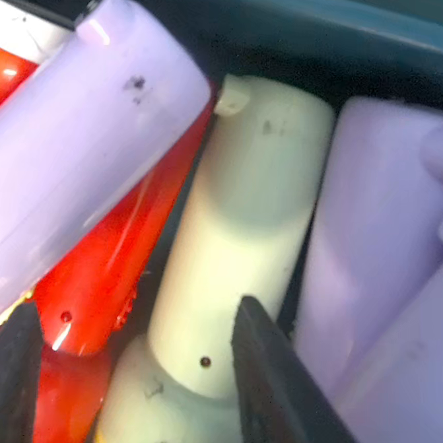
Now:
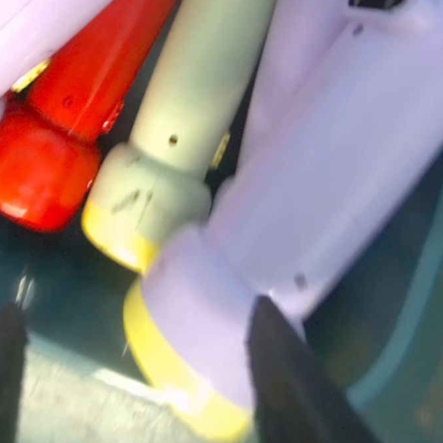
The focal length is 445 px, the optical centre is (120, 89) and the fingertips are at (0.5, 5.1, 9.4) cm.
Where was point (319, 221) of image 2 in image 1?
out of view
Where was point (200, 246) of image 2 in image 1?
out of view
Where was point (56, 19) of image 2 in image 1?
[41, 255]
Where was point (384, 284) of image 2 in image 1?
out of view
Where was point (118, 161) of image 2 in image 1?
[135, 383]
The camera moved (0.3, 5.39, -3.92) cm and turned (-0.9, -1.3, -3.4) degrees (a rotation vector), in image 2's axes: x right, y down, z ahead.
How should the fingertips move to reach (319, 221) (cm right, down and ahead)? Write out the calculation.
Same point in image 1: out of view, so can't triangulate
Depth by eye ≈ 11.9 cm
Right of the camera ≈ 5.3 cm
Down from the camera ≈ 3.3 cm
From the fingertips = (right, down, depth) - fingertips = (5.3, 3.3, 11.9) - (0.5, 5.1, 9.4) = (4.8, -1.8, 2.5) cm
Between the fingers? no
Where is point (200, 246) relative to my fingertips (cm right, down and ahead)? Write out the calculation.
Same point in image 1: out of view, so can't triangulate
Depth by eye ≈ 12.4 cm
Right of the camera ≈ 2.2 cm
Down from the camera ≈ 4.1 cm
From the fingertips = (right, down, depth) - fingertips = (2.2, 4.1, 12.4) - (0.5, 5.1, 9.4) = (1.7, -1.0, 3.0) cm
Between the fingers? no
